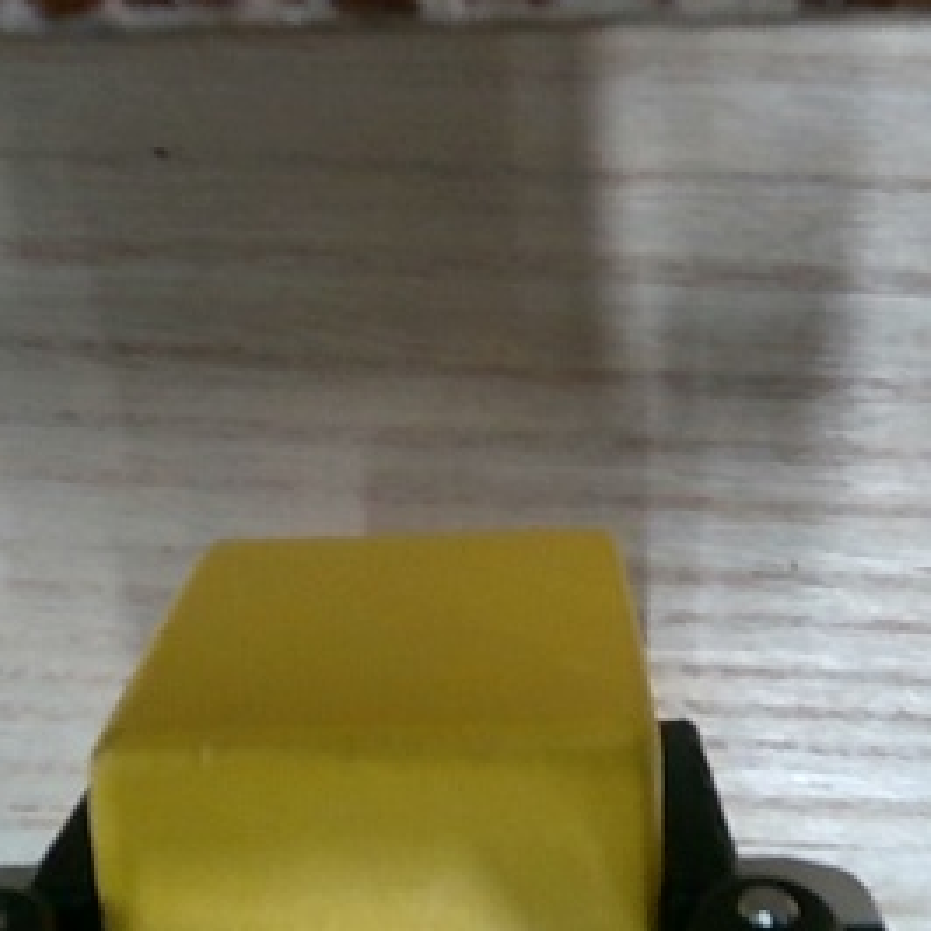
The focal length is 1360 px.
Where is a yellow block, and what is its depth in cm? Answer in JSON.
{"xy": [376, 761], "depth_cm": 11.9}
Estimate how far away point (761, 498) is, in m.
0.170
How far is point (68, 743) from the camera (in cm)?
18.0
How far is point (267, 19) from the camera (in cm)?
7.7
